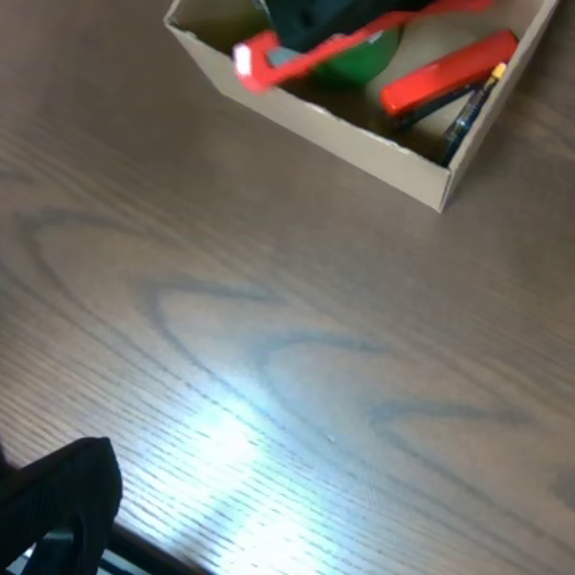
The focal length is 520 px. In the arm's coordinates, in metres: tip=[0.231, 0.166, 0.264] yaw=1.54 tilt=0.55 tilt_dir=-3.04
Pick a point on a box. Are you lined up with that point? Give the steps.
Box: at (339, 133)
Spot straight below the gripper: (393, 379)
Error right in the picture ≈ -0.031 m
Error up in the picture ≈ 0.149 m
Picture right, in the arm's axes = (cos(yaw), sin(yaw)) = (cos(1.54), sin(1.54)) = (0.031, 1.000)
Picture up, in the arm's axes = (-sin(yaw), cos(yaw)) = (-1.000, 0.031)
Move = error right × picture right + error up × picture up = -0.031 × (0.031, 1.000) + 0.149 × (-1.000, 0.031) = (-0.150, -0.026) m
Goal = tip + move = (0.231, 0.166) + (-0.150, -0.026) = (0.081, 0.140) m
Length of the move = √((-0.150)² + (-0.026)²) = 0.152 m
Lined up (within 0.02 m)? 0.152 ≥ 0.02, so no
